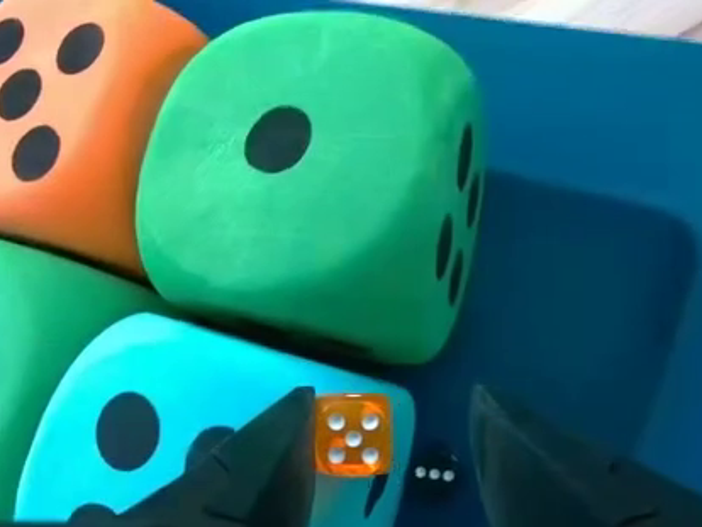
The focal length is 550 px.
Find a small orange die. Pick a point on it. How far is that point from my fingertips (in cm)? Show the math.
Where the fingertips would meet: at (398, 405), depth ≈ 11.0 cm
Small orange die: at (351, 414), depth ≈ 10.6 cm
Forward = object depth - fingertip depth = 10.6 - 11.0 = -0.4 cm
Right of the fingertips ≈ -0.9 cm
Down from the fingertips ≈ 0.1 cm
Distance = sqrt(forward^2 + right^2 + down^2) = sqrt((-0.4)^2 + (-0.9)^2 + 0.1^2) = 1.0 cm
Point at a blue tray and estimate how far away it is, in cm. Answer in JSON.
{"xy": [679, 146], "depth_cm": 14.6}
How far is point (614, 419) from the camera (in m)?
0.169
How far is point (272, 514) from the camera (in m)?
0.067
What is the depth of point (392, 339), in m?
0.140
